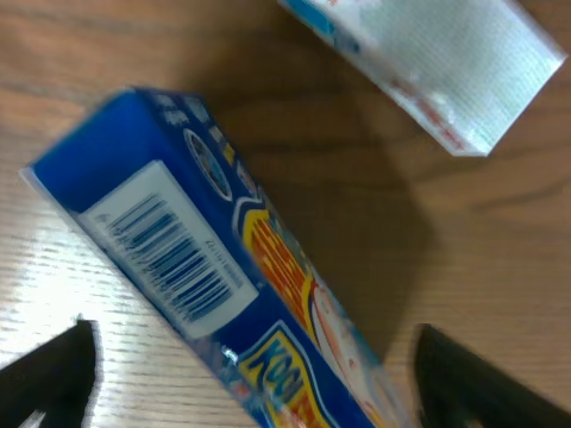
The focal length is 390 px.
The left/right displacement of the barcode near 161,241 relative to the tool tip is 0.7 inches to the left.
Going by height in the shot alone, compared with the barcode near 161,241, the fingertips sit lower.
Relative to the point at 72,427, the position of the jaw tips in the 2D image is higher.
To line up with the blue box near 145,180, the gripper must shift left.
